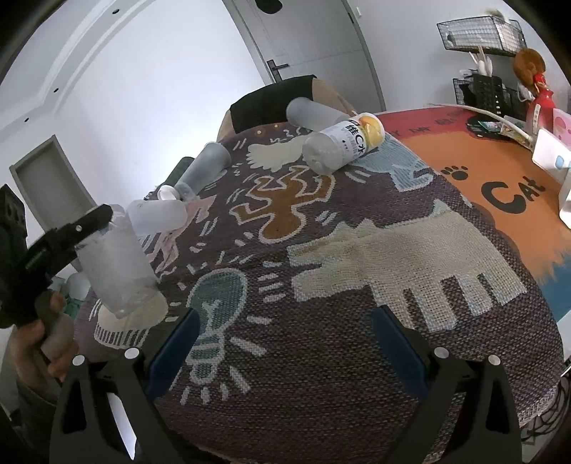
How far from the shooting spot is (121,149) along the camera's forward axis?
171.0 centimetres

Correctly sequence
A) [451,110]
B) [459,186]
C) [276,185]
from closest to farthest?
[459,186] → [276,185] → [451,110]

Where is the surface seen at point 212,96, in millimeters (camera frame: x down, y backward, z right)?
(-1253, -1472, -616)

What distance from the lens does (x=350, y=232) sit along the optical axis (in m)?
0.207

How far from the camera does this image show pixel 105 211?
0.488 feet

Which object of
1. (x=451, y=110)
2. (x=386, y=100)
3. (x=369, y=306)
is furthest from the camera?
(x=386, y=100)

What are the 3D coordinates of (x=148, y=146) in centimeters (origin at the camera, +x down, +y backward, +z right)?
(-99.3, -174.2, -137.9)

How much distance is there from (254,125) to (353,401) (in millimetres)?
776

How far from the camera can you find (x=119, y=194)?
2.099m

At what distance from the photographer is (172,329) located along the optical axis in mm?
86

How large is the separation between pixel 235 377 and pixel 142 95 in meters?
2.330

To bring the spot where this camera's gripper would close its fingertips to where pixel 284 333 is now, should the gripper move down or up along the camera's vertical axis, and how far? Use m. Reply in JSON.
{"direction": "down", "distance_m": 0.032}

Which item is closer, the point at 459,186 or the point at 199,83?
the point at 459,186

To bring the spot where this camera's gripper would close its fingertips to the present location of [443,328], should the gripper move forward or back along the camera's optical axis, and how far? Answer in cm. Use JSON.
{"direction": "back", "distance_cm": 1.9}

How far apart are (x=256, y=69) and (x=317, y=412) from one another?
6.391ft

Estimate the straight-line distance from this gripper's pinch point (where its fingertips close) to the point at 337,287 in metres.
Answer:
0.057

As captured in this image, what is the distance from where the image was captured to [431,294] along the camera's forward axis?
13.0 cm

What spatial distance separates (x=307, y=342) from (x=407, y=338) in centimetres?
8.5

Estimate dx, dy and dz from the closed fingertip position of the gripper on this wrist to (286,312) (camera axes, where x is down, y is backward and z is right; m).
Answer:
(0.019, -0.042, -0.001)

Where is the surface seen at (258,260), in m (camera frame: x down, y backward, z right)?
(0.017, -0.227, -0.028)

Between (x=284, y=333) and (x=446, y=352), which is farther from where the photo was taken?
(x=284, y=333)

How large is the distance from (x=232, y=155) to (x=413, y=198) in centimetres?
53.4

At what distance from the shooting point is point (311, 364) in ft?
0.436

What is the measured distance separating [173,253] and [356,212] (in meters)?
0.274

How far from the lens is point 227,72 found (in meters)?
1.333

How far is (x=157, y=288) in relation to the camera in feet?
0.869

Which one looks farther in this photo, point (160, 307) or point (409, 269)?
point (160, 307)
